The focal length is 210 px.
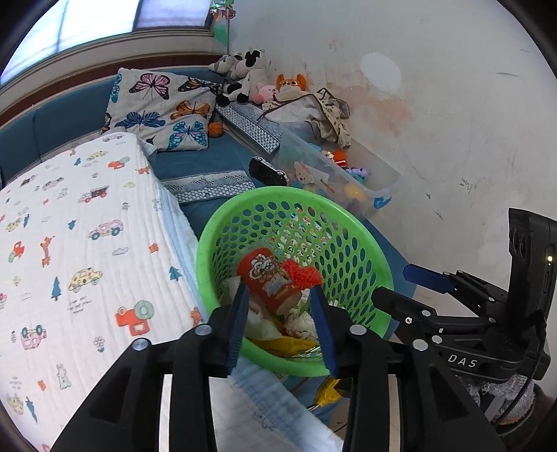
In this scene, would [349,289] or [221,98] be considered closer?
[349,289]

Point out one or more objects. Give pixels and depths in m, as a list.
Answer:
- basket (369, 250): 0.322 m
- cup (270, 282): 0.346 m

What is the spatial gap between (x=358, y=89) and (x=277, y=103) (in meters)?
0.37

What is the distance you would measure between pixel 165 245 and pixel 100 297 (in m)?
0.10

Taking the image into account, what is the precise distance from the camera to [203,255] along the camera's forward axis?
0.22 meters

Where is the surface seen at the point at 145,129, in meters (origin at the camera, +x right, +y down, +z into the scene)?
(-0.617, -0.501, 0.764)

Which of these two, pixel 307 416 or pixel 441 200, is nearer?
pixel 307 416

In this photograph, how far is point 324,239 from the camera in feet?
1.25

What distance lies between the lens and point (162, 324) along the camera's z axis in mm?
170

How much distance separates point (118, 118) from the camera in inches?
26.93

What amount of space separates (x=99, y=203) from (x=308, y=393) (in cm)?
57.2

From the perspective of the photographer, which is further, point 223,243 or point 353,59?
point 353,59

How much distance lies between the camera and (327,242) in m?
0.38

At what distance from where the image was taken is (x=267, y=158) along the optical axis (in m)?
0.90

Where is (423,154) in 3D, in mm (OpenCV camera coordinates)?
(533, -302, 608)

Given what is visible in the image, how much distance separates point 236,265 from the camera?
0.37m

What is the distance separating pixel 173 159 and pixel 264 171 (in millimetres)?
423

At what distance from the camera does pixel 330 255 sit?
1.272 feet
